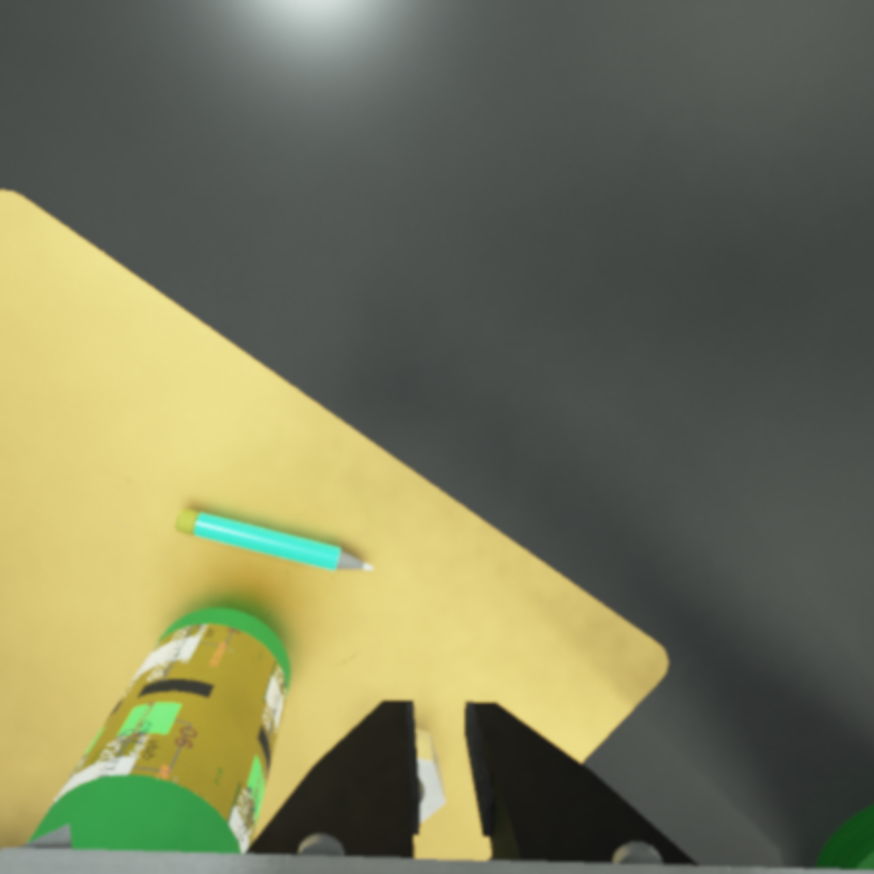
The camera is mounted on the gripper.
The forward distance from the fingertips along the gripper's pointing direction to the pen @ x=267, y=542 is 14.9 centimeters.
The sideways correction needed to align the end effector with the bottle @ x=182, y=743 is 7.4 centimeters left.
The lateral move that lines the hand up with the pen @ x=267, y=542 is 6.0 centimeters left.
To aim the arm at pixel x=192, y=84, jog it 8.3 centimeters left and 15.4 centimeters up.
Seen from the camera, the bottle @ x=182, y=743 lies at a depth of 20.9 centimeters.
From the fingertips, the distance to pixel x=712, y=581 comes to 21.2 centimeters.
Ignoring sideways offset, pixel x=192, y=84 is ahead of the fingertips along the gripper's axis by 15.7 centimeters.
